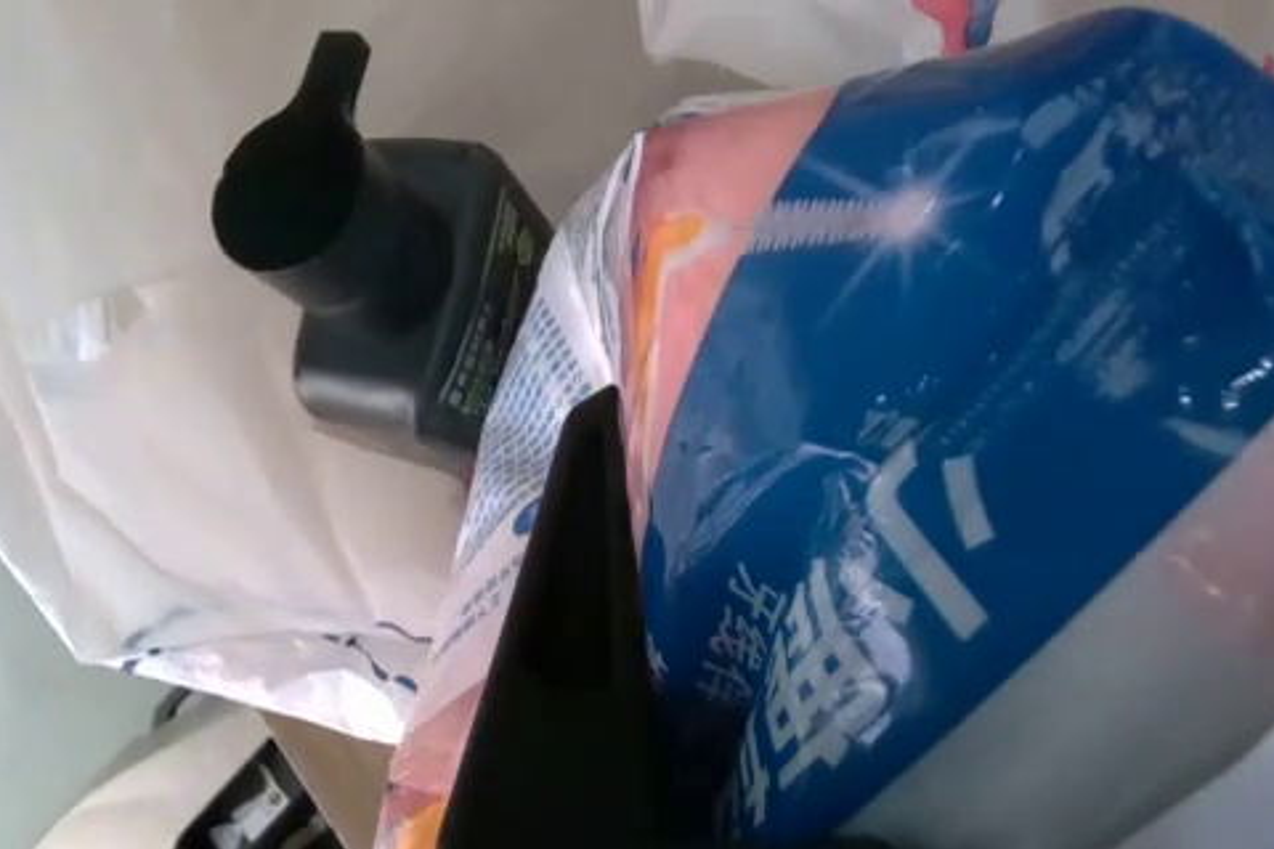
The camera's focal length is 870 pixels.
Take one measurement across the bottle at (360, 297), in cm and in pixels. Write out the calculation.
True span ≈ 6.0 cm
Endpoints: (296, 384), (475, 144)
Span in pixels = √((475 − 296)² + (384 − 144)²) = 299 px
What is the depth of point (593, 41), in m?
0.266
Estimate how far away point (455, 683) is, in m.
0.114
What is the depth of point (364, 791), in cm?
26.8
